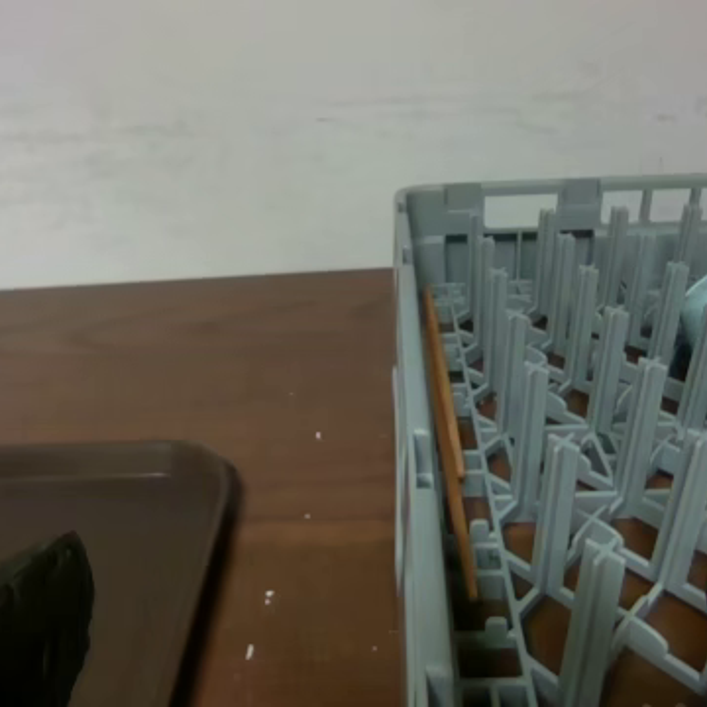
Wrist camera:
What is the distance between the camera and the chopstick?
0.290 m
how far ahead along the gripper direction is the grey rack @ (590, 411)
0.247 m
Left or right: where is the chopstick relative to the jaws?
right
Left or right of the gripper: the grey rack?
right
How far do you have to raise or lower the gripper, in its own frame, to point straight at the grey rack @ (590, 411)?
down: 0.112 m
